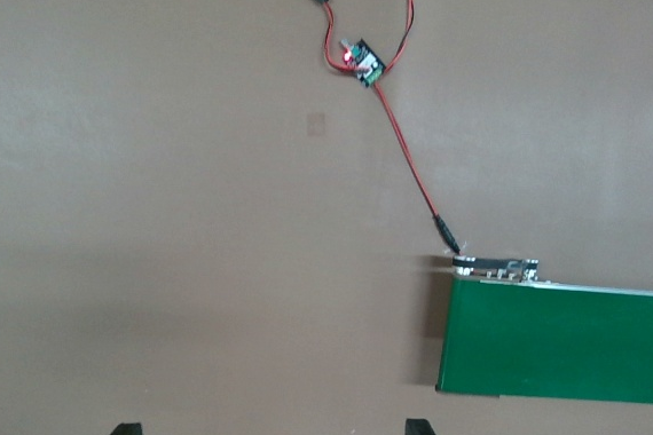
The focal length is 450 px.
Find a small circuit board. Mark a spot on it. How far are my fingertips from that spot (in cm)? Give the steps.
Where the fingertips would meet: at (277, 431), depth: about 16.4 cm
Small circuit board: at (359, 55), depth: about 55.6 cm
Forward = object depth - fingertip depth = 55.6 - 16.4 = 39.2 cm
Right of the fingertips: about 7.9 cm
Down from the fingertips: about -32.4 cm
Total distance = sqrt(forward^2 + right^2 + down^2) = sqrt(39.2^2 + 7.9^2 + (-32.4)^2) = 51.5 cm
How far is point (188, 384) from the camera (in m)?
0.630
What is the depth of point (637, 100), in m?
0.585
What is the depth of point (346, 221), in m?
0.599
